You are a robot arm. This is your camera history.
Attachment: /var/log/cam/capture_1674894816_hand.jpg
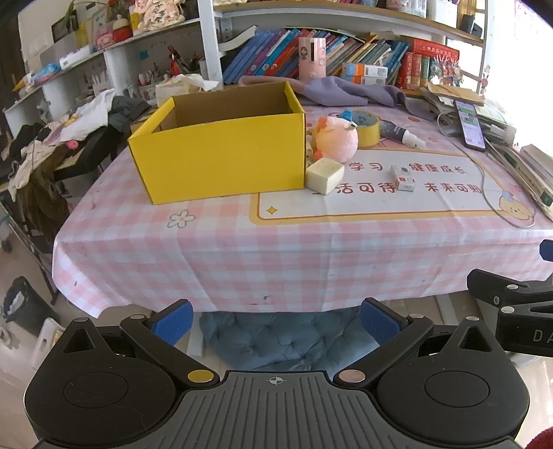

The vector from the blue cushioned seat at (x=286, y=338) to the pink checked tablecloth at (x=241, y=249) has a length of 660 mm.
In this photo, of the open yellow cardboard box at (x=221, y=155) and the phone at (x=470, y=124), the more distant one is the phone.
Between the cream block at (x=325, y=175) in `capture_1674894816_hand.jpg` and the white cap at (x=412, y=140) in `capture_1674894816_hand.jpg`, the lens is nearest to the cream block.
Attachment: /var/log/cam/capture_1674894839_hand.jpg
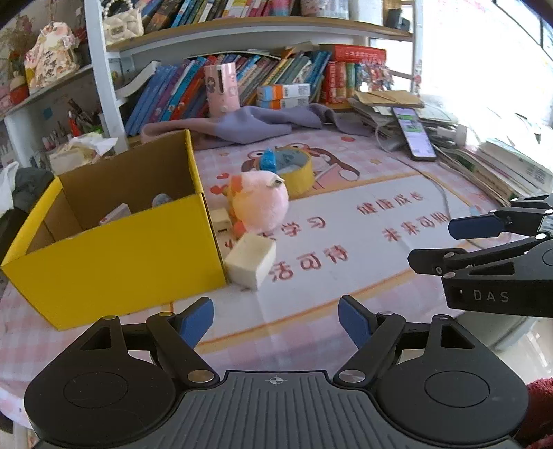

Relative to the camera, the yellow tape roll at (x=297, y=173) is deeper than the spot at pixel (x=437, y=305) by 130 mm.
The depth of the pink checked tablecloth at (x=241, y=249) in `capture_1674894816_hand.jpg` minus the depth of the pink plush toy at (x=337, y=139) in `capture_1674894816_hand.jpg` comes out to -53 mm.
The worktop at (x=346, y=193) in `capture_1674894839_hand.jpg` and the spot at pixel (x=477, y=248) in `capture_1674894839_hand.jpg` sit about 226 mm from each other.
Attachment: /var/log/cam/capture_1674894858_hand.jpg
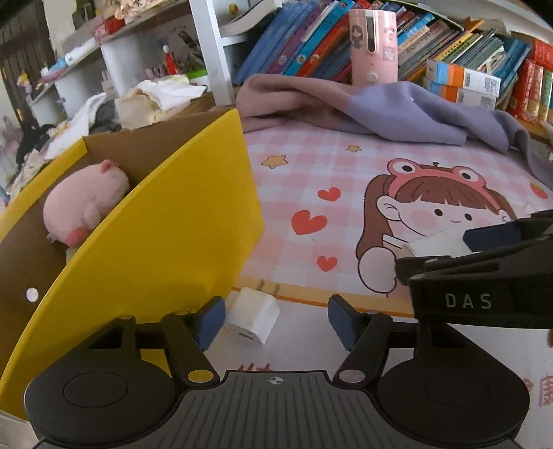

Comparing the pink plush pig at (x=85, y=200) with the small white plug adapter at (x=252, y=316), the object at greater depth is the pink plush pig.
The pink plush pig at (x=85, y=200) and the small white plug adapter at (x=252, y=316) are 199 mm apart.
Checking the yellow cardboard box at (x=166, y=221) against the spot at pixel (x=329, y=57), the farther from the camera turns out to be the spot at pixel (x=329, y=57).
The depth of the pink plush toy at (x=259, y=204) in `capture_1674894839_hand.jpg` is 298 mm.
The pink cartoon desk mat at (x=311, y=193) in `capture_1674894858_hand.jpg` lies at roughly 268 mm from the camera.
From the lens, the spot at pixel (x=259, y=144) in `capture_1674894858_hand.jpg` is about 367 mm away.
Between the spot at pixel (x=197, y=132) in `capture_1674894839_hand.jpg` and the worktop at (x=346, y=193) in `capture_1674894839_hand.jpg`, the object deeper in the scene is the spot at pixel (x=197, y=132) in `capture_1674894839_hand.jpg`.
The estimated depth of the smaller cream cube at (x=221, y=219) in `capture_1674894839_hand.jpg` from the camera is 323 mm.
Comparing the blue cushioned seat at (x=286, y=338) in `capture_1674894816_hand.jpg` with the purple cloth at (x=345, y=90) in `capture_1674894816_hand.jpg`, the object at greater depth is the blue cushioned seat.
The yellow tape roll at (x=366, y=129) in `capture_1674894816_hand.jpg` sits 426 mm from the camera.
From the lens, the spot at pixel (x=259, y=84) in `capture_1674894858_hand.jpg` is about 376 mm away.
